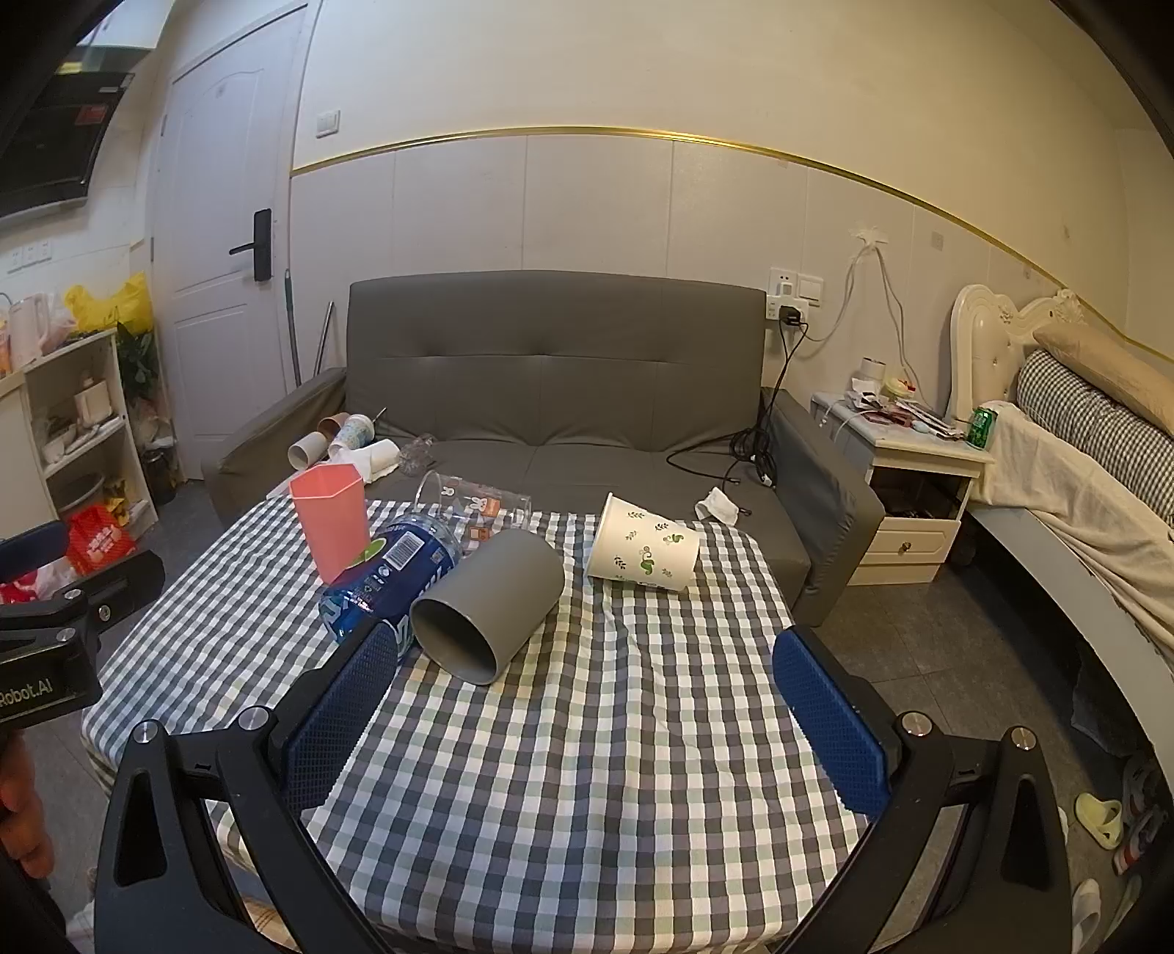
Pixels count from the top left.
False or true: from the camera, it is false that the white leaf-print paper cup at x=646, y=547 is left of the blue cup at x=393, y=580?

true

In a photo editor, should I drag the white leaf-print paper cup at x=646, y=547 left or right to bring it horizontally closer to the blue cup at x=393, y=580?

left

